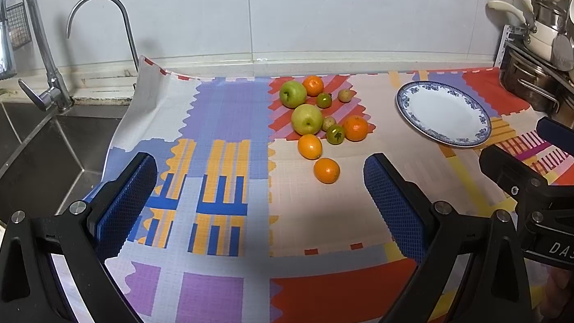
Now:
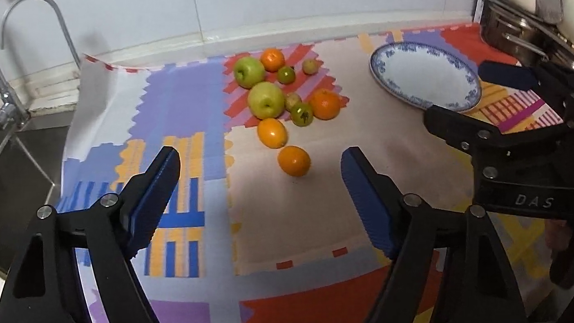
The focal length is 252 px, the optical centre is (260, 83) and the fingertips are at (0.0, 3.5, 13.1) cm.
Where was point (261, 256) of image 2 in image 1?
[292, 243]
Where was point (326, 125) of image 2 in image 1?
[354, 145]
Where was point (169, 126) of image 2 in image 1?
[219, 131]
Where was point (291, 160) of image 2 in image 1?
[325, 169]
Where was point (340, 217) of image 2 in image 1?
[360, 219]
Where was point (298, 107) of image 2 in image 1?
[333, 128]
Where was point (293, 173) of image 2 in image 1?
[325, 180]
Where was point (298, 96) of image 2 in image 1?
[334, 119]
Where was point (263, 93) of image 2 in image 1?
[306, 113]
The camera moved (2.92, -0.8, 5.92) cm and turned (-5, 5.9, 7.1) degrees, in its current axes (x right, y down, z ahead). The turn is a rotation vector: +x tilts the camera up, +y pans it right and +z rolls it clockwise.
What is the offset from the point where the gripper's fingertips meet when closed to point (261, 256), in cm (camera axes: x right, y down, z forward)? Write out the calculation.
In image 1: (292, 243)
Lens distortion: too large to triangulate
Estimated depth ≈ 18.5 cm
Right of the camera ≈ 0.1 cm
Down from the camera ≈ 15.3 cm
Offset = (right, down, depth) − fingertips = (0.1, 15.3, 18.5) − (0.0, 3.5, 13.1) = (0.1, 11.8, 5.4) cm
Between the fingers? no
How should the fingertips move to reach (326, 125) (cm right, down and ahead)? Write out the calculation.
In image 1: (354, 145)
Lens distortion: too large to triangulate
Estimated depth ≈ 31.6 cm
Right of the camera ≈ 8.6 cm
Down from the camera ≈ 5.5 cm
Offset = (right, down, depth) − fingertips = (8.6, 5.5, 31.6) − (0.0, 3.5, 13.1) = (8.6, 2.0, 18.5) cm
Between the fingers? no
